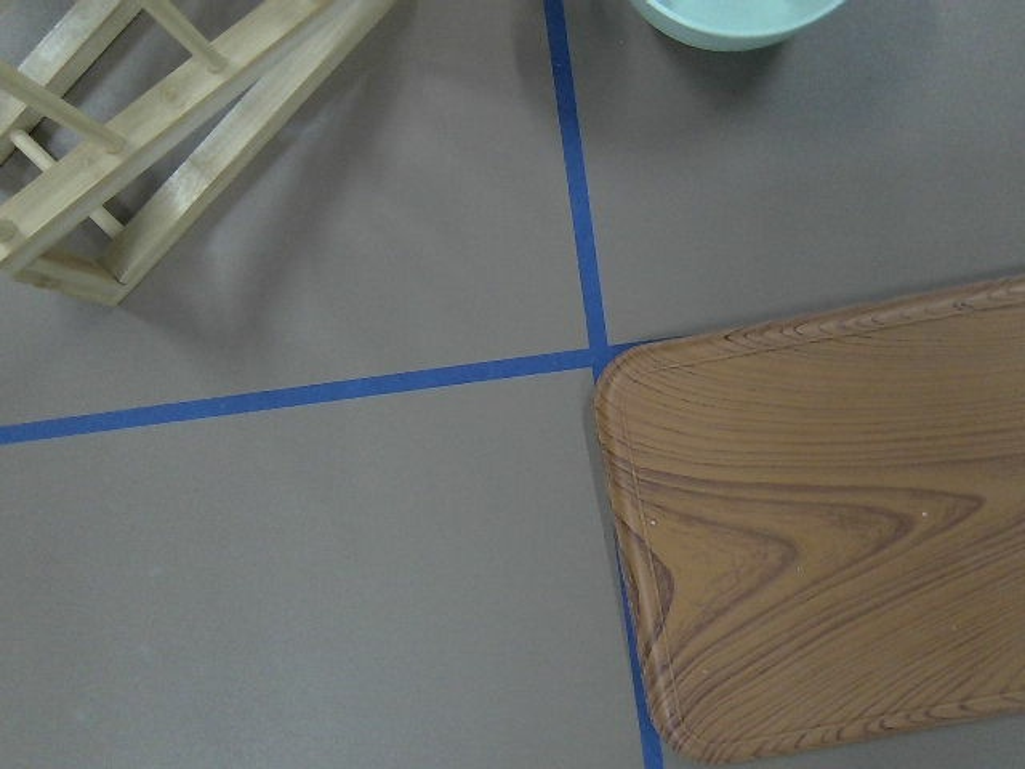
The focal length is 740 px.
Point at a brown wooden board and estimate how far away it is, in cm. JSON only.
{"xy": [817, 473], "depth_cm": 37.6}
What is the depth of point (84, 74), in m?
0.411
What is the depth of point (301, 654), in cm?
39.8
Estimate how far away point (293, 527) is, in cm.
40.0
